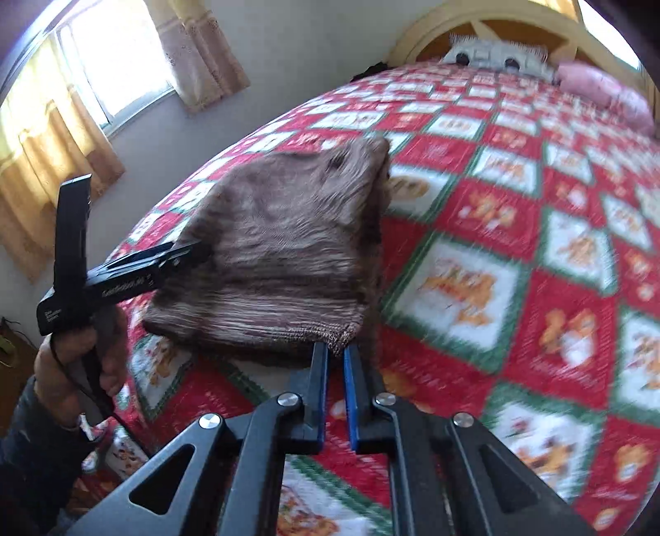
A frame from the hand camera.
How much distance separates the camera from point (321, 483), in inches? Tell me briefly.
Around 4.1 in.
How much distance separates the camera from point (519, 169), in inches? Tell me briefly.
It's about 8.4 in away.
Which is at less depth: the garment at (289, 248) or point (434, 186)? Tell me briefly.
The closer one is the garment at (289, 248).
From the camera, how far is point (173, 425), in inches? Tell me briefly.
It's about 5.8 in away.
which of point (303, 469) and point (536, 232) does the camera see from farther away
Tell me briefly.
Point (536, 232), I'd say.
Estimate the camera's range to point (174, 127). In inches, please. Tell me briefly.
Approximately 36.4 in.
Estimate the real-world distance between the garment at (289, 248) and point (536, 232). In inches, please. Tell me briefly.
About 8.1 in, straight-line.
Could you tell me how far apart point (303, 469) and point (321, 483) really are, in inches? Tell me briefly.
Close to 0.5 in.
